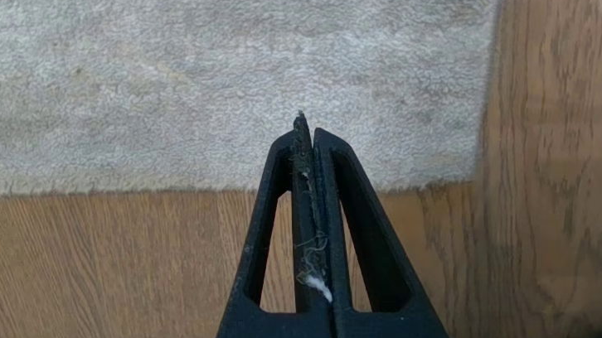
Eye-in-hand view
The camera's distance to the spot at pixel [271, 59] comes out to 0.435 m.
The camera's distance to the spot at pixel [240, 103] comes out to 0.448 m.
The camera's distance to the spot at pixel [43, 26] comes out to 0.423 m.
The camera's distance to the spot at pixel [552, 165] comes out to 0.487 m.
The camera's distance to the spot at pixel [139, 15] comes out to 0.422 m.
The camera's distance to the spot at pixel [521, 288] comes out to 0.534 m.
